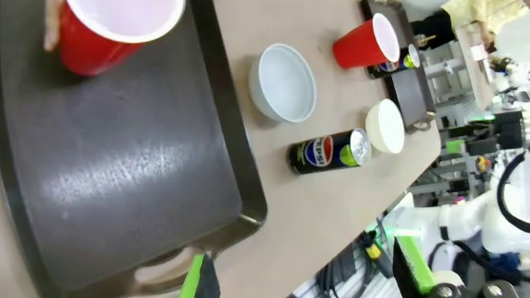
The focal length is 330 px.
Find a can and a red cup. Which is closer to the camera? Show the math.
Can: pixel (344, 149), depth ≈ 43.0 cm
Red cup: pixel (371, 45), depth ≈ 58.5 cm
Compare the depths: 43.0 < 58.5
Answer: can
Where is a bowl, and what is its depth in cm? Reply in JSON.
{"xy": [282, 87], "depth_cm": 50.5}
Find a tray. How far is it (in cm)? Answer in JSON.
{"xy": [127, 165], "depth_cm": 32.8}
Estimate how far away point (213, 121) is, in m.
0.425
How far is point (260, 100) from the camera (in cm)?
44.6
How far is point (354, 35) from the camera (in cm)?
61.3
